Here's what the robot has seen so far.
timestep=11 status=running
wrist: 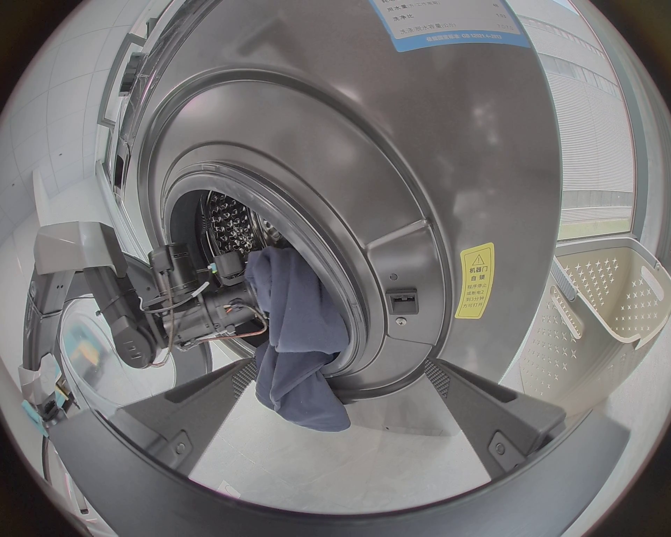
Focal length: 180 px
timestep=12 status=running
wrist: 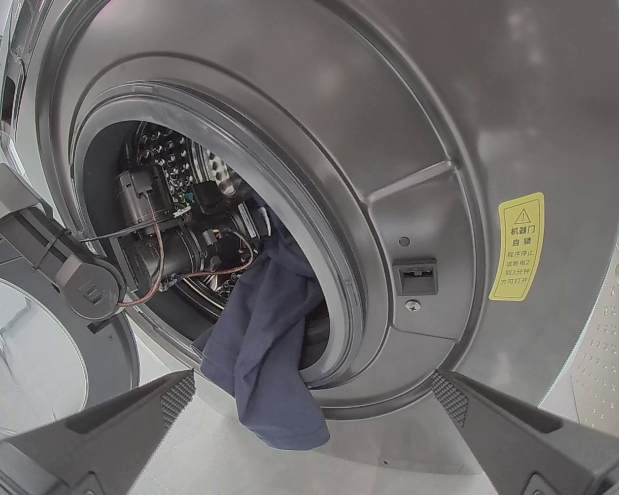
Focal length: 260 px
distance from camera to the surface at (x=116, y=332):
30.3 cm.
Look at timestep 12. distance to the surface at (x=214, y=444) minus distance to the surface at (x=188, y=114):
39.2 cm.
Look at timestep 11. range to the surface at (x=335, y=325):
15.7 cm.
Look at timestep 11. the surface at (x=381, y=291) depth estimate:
13.0 cm.
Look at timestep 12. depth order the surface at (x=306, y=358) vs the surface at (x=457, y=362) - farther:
The surface at (x=306, y=358).
